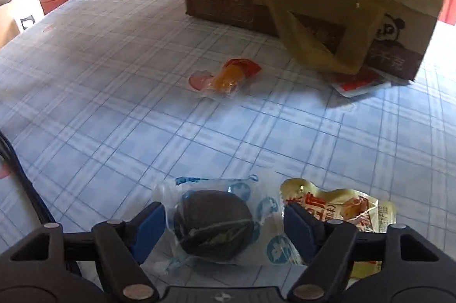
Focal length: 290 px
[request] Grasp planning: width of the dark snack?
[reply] Just about 3.8 centimeters.
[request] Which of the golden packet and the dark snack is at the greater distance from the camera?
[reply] That would be the golden packet.
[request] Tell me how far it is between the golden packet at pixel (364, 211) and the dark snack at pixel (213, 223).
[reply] Close to 10.3 centimeters.
